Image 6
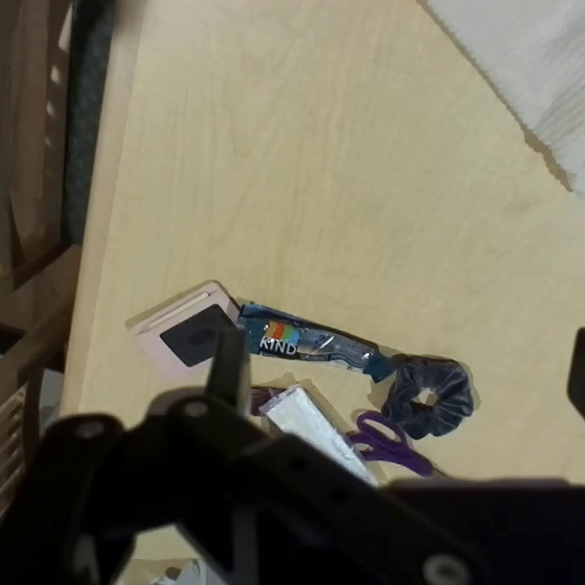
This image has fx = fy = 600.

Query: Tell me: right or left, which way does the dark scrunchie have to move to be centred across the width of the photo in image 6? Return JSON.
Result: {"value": "left"}
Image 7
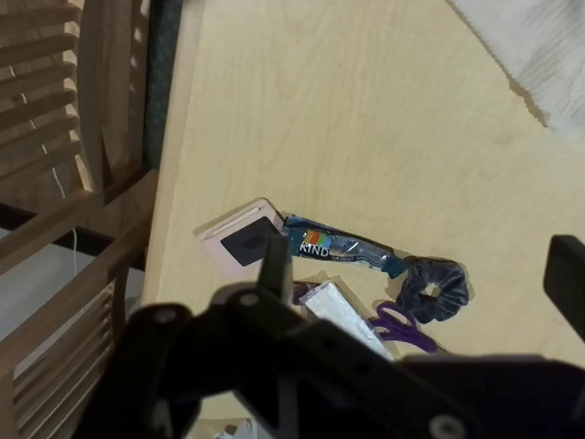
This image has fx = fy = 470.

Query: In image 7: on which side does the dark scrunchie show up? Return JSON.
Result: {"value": "right"}
